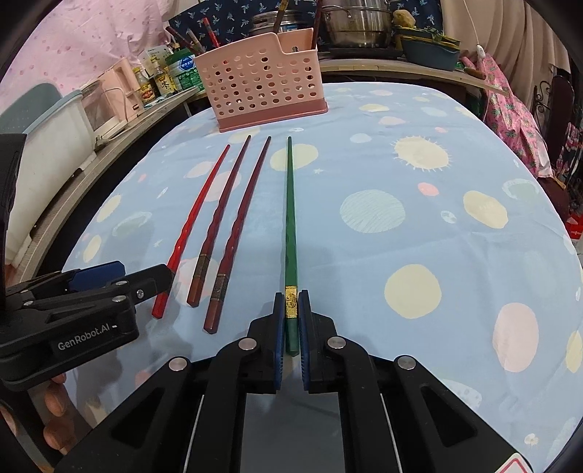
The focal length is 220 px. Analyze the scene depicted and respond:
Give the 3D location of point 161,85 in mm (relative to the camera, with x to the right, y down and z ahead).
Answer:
(-608, -734, 714)

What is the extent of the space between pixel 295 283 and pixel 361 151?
6.26 inches

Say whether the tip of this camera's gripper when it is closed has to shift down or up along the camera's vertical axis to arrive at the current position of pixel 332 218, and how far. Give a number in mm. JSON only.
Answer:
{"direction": "up", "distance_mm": 56}

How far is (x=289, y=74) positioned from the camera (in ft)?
0.85

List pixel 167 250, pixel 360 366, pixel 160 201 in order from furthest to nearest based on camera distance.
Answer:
pixel 160 201 > pixel 167 250 > pixel 360 366

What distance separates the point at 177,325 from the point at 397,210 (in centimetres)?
17.9

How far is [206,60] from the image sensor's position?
9.25 inches

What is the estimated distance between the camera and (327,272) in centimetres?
13.8

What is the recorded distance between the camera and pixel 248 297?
0.14m

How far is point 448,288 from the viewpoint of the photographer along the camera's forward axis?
11.1cm

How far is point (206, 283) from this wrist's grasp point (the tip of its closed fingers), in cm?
6.7

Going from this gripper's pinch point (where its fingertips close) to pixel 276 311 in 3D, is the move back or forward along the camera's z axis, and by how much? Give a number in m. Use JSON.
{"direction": "back", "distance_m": 0.032}

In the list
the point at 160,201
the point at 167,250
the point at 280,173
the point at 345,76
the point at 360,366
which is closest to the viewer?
the point at 360,366

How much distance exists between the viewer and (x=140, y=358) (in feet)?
0.40

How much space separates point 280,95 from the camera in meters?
0.29

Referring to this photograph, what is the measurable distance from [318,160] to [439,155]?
0.433 ft

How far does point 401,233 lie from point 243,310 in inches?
4.57

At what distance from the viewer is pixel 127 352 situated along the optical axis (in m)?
0.12

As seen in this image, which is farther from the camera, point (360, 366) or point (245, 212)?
point (245, 212)

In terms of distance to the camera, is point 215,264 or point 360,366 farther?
point 215,264

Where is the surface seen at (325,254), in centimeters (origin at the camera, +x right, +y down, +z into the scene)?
(2.1, 0.6, 14.6)

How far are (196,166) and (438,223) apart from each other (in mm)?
285

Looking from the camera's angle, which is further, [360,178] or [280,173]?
[280,173]

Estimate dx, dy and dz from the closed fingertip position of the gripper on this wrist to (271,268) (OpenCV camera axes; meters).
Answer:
(-0.015, -0.021, 0.019)

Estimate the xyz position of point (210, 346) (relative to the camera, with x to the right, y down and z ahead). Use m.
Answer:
(-0.050, 0.062, 0.121)

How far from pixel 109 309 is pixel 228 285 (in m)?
0.09

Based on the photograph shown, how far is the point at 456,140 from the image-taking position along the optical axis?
0.665 feet
